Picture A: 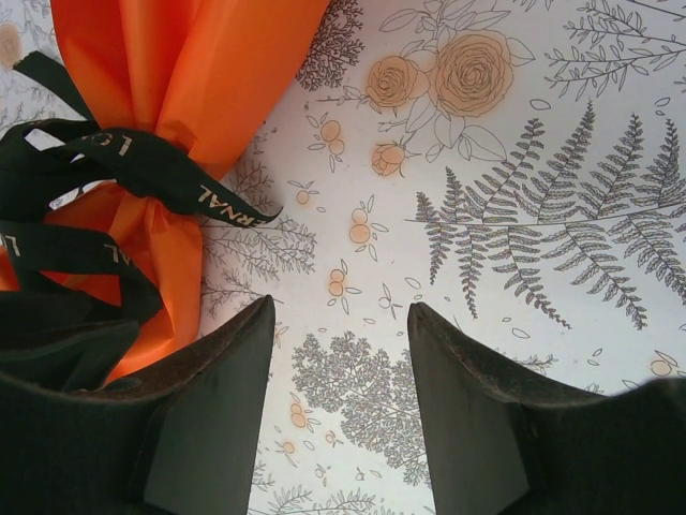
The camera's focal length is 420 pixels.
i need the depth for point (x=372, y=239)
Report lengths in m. 0.239 m.
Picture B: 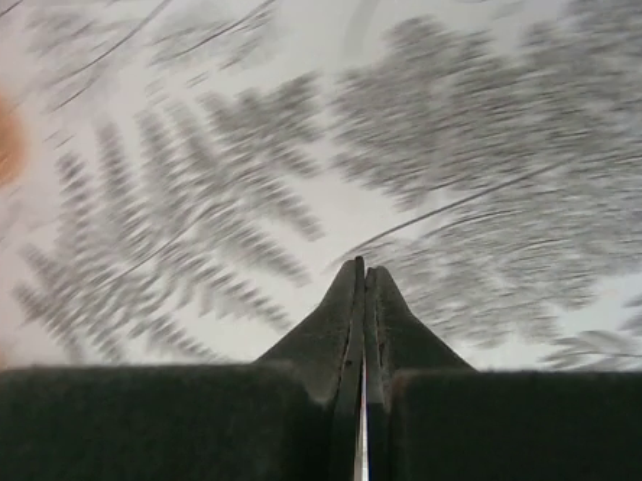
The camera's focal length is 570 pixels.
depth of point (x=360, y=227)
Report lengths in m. 0.188 m.
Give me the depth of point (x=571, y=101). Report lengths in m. 0.155 m.
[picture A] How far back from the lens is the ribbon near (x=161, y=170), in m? 0.217 m.
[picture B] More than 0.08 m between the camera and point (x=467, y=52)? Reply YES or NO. YES.
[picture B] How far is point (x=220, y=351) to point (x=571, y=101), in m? 0.151 m.
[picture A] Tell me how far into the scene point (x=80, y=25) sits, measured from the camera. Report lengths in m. 0.194 m.
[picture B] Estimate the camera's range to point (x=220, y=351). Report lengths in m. 0.221 m.
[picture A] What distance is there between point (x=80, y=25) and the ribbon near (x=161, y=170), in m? 0.073 m.
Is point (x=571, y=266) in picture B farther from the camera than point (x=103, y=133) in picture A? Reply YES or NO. NO.
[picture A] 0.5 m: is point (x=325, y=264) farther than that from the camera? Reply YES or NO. NO.
